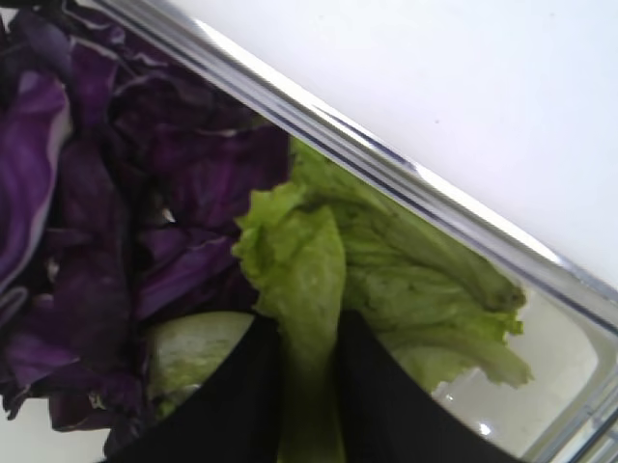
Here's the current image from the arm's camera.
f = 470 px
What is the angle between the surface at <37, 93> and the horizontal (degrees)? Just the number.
30
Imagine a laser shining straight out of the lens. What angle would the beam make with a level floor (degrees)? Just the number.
76
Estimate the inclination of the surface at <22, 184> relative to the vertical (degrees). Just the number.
79
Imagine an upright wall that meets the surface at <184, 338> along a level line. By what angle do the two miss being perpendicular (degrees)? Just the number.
13
